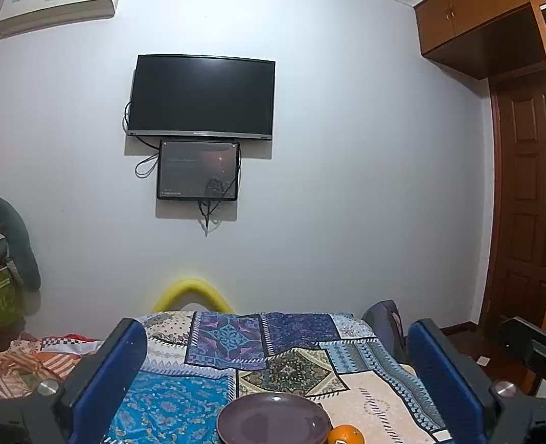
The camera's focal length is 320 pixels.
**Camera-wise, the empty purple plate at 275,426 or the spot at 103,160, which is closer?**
the empty purple plate at 275,426

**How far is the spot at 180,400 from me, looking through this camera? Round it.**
about 0.5 m

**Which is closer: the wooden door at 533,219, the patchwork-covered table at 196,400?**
the patchwork-covered table

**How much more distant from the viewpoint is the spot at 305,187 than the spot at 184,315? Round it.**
about 0.8 m

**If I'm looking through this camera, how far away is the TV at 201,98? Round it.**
about 1.4 m

